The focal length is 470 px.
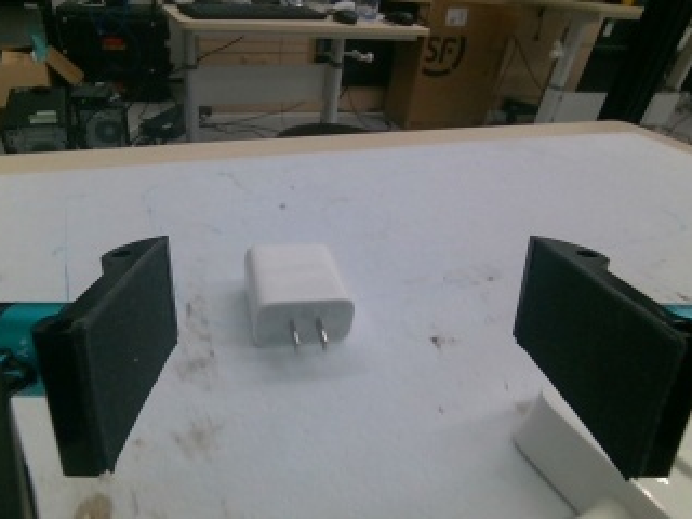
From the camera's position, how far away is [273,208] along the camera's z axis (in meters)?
0.338

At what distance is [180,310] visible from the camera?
23.7cm

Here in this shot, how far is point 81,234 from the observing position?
0.279 m

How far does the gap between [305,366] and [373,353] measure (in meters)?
0.035

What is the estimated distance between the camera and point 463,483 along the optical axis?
0.182m

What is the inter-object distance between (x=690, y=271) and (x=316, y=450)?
30.4cm

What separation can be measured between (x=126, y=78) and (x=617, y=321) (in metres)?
2.813

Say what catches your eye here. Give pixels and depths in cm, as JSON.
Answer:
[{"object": "power strip", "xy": [567, 455], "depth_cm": 17.7}]

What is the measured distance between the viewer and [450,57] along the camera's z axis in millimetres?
2506

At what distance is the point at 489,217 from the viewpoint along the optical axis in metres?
0.372

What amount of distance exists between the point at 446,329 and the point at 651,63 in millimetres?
1400

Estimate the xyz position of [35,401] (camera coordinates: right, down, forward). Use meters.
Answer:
(-0.126, 0.058, 0.179)

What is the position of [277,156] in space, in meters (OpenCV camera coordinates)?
(-0.062, -0.092, 0.419)

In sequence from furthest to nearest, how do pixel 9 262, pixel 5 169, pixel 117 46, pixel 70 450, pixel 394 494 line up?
pixel 117 46 > pixel 5 169 > pixel 9 262 > pixel 394 494 > pixel 70 450

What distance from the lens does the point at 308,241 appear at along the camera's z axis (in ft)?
1.013

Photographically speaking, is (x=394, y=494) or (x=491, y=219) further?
(x=491, y=219)

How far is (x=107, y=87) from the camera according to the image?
1.524 m

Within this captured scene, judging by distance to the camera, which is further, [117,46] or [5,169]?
[117,46]
